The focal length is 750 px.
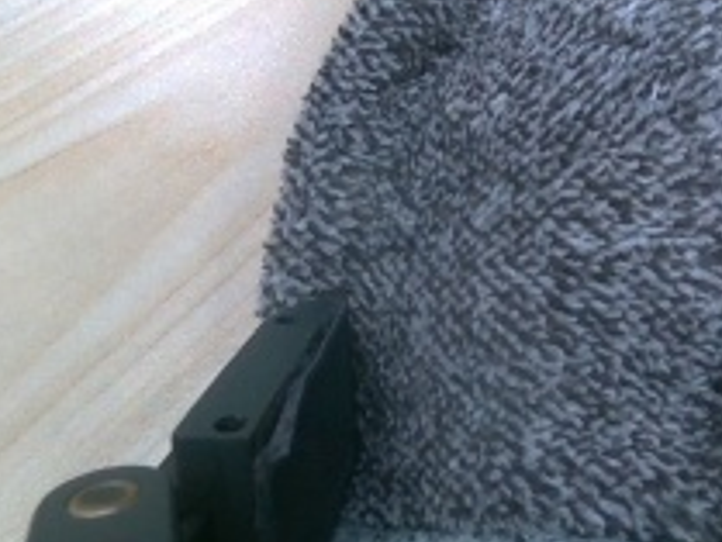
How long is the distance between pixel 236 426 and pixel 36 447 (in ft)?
0.208

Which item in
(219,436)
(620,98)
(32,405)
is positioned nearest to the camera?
(219,436)

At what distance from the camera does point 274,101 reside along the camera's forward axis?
14.7 cm

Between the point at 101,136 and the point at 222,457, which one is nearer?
the point at 222,457

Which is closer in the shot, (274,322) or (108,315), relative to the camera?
(274,322)

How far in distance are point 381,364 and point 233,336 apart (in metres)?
0.036

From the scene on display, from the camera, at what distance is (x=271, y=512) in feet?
0.228

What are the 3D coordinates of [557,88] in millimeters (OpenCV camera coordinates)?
(25, -24, 95)

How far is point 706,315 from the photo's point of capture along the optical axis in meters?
0.086

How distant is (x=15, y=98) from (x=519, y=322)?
11.2 cm

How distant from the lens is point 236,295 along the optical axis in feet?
0.423

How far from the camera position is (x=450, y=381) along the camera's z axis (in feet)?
0.295

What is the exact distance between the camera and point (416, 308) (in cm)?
9.7

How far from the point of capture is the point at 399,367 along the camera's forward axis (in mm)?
95

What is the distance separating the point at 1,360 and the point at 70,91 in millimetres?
54

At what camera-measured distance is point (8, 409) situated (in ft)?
0.408

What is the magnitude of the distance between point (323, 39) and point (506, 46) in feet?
0.192

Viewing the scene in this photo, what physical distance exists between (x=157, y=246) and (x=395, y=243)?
1.99 inches

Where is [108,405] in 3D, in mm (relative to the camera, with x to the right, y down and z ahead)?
(-38, 21, 123)

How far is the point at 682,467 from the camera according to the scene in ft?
0.260

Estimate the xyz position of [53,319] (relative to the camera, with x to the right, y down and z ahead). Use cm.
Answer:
(-4.9, 0.8, 13.1)

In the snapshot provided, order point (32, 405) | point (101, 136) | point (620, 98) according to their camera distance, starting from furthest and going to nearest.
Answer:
point (101, 136) > point (32, 405) > point (620, 98)

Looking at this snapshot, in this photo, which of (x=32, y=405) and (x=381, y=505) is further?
(x=32, y=405)
